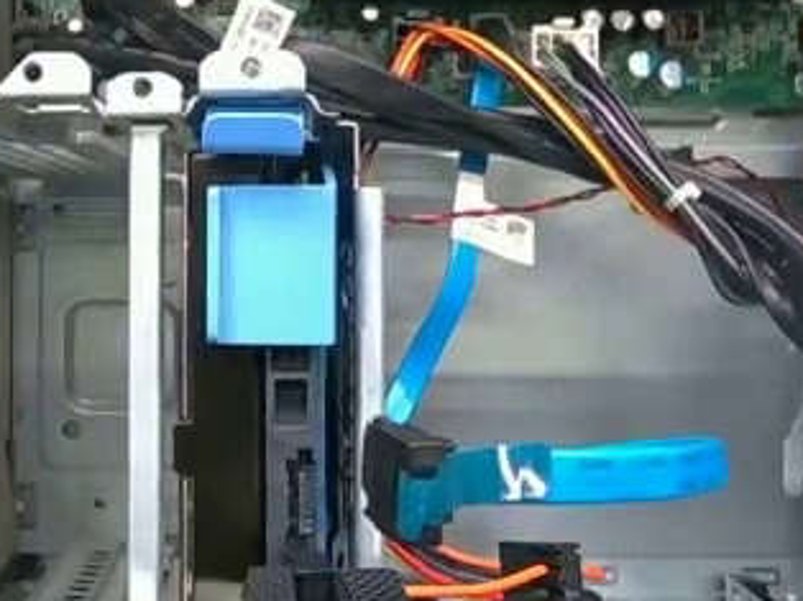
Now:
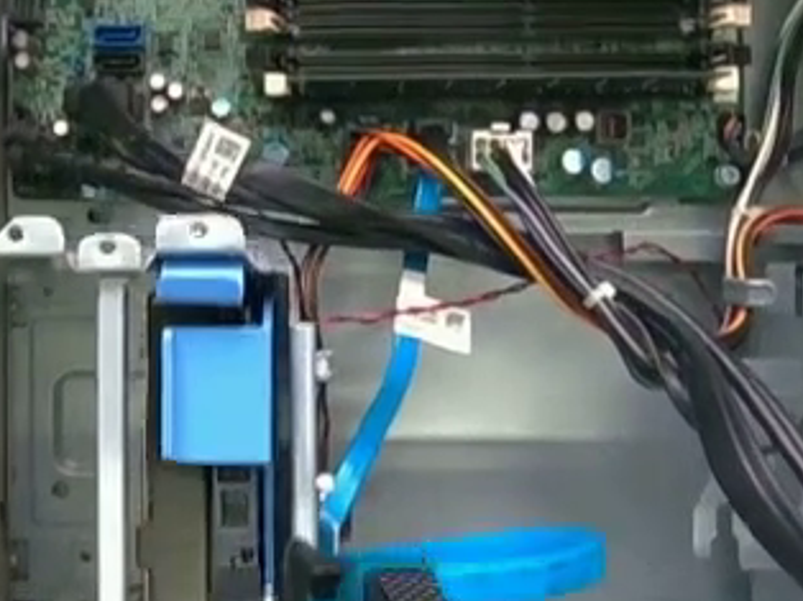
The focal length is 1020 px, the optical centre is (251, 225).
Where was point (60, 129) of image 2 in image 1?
[74, 26]
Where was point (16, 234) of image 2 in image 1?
[33, 72]
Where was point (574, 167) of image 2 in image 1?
[641, 70]
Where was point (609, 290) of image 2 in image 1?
[694, 190]
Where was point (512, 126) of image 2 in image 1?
[576, 22]
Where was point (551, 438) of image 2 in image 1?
[610, 375]
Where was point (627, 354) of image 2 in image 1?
[715, 263]
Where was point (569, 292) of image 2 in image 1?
[648, 193]
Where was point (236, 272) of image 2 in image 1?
[295, 116]
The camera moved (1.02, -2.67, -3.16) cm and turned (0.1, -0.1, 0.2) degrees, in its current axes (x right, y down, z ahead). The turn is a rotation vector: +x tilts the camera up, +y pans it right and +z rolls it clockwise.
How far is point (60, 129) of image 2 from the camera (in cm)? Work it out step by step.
Match in image 1: (74, 26)
Lens distortion: small
Without the rotation = (74, 26) rotated by (-0.1, 0.1, -0.2) degrees = (75, 29)
Disparity in y = 29 - 129 = -100 px
Pixels from centre = 29 - 225 = -196 px
Depth = (focal length * move down - pixels from centre * move ahead) / disparity = (1020 * (-2.67) - (-196) * (-3.16)) / (-100) = (-2723.4 - 619.36) / (-100) = -3342.76 / (-100) = 33.4 cm
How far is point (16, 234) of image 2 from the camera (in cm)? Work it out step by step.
Match in image 1: (33, 72)
Lens distortion: small
Without the rotation = (33, 72) rotated by (-0.1, 0.1, -0.2) degrees = (34, 75)
Disparity in y = 75 - 234 = -159 px
Pixels from centre = 75 - 225 = -150 px
Depth = (focal length * move down - pixels from centre * move ahead) / disparity = (1020 * (-2.67) - (-150) * (-3.16)) / (-159) = (-2723.4 - 474) / (-159) = -3197.4 / (-159) = 20.1 cm
